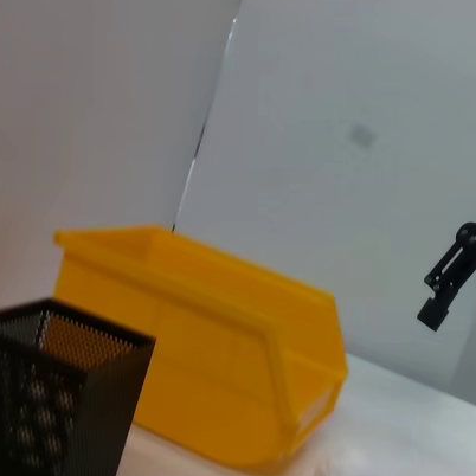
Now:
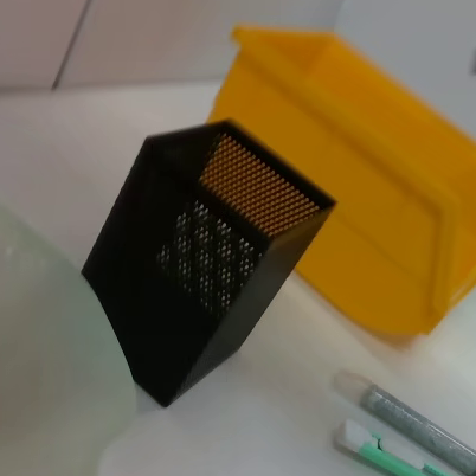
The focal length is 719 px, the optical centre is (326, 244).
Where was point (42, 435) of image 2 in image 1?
out of view
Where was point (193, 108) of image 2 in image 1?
hidden
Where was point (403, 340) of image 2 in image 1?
[276, 470]
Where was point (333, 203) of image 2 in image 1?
[151, 340]
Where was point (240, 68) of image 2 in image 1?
[70, 267]
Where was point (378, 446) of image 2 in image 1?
out of view
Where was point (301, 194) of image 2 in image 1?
[127, 343]
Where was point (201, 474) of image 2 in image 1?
out of view
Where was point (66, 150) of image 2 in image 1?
out of view
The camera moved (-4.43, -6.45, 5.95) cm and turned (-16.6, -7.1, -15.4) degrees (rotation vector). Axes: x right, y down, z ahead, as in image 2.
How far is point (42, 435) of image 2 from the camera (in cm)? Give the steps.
Match in image 1: out of view, so can't triangulate
Estimated depth ≈ 27.6 cm
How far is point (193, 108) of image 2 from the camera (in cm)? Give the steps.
Match in image 1: hidden, so can't triangulate
Estimated depth ≈ 62.8 cm
